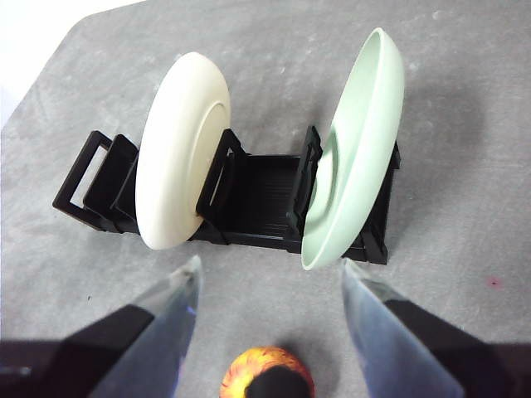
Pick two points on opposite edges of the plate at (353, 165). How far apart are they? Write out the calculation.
Physical size ≈ 15.9 cm
Edge pixels: (319, 266), (393, 42)
Size in the image = √((393 − 319)² + (266 − 42)²) = 236 px
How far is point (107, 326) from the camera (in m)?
0.084
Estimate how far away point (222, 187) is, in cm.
43.2
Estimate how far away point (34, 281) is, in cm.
53.4
